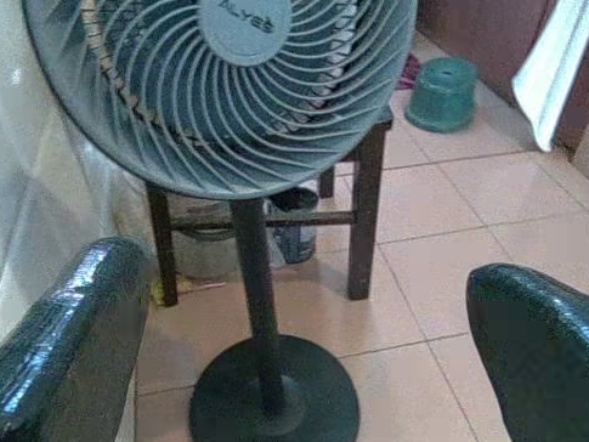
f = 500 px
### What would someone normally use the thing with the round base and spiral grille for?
Blowing air to cool people

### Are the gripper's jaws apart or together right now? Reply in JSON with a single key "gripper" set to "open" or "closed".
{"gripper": "open"}

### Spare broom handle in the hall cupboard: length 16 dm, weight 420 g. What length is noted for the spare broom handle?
16 dm

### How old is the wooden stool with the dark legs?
I can't tell its age from a photo.

### Is the spot at pixel (429, 334) less than 26 in out from the lens?
No

### Which is closer: the spot at pixel (83, 273), the grey standing fan seen at (220, 61)?
The spot at pixel (83, 273) is the nearer one.

